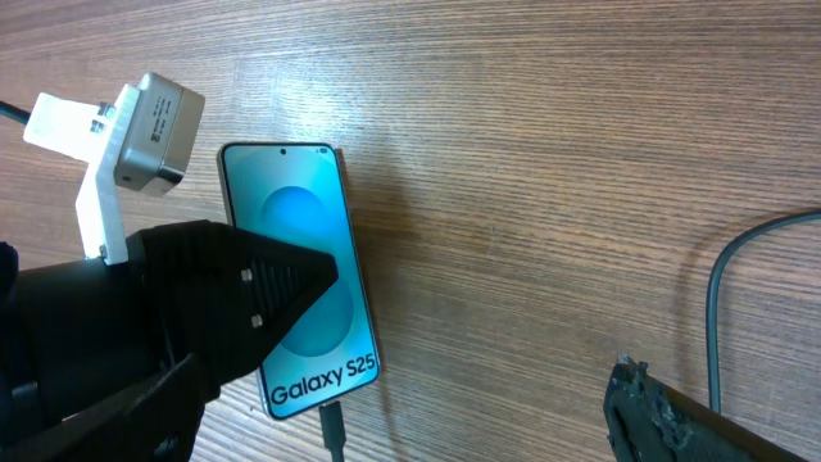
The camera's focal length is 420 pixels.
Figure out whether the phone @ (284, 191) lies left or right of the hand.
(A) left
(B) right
A
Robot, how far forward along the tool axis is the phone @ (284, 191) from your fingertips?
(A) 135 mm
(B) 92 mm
A
